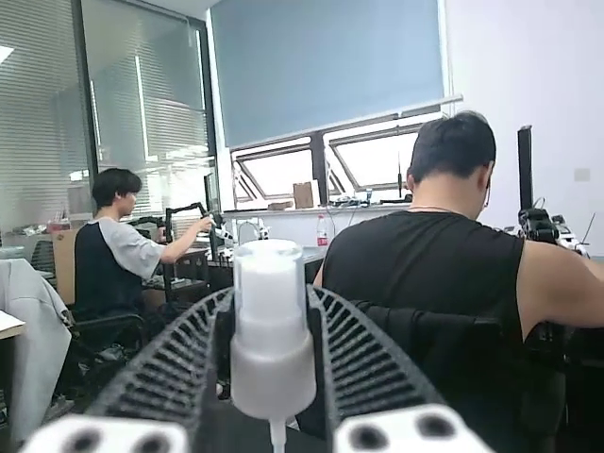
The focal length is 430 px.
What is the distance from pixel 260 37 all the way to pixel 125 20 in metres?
0.95

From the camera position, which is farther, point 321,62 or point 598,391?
point 321,62

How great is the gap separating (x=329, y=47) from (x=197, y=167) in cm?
135.7

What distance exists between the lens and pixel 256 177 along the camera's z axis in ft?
10.29

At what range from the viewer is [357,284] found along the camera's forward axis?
0.75 meters

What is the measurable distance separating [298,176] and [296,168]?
59mm

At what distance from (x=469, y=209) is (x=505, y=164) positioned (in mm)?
1423

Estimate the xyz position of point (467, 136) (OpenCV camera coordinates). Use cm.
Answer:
(31.0, -15.2, 77.9)

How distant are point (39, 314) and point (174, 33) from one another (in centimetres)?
247.7

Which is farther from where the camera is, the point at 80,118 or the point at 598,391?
the point at 80,118

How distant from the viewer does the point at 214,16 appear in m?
3.15

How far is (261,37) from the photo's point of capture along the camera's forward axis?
9.462 ft

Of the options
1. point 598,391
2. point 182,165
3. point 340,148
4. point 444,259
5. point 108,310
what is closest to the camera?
point 444,259

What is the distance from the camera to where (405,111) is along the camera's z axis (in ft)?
7.52

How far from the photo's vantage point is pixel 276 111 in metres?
2.87

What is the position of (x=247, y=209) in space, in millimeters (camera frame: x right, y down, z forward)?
(-361, -84, 3167)

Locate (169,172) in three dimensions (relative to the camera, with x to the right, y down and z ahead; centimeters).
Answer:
(-93.2, -35.4, 314.9)

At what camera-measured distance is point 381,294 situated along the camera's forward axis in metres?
0.72

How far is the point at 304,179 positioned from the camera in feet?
9.38

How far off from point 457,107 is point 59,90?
91.14 inches

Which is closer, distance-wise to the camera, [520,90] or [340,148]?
[520,90]

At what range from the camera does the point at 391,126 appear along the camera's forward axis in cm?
239.8

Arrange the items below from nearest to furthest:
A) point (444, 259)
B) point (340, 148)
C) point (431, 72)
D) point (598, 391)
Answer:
point (444, 259), point (598, 391), point (431, 72), point (340, 148)
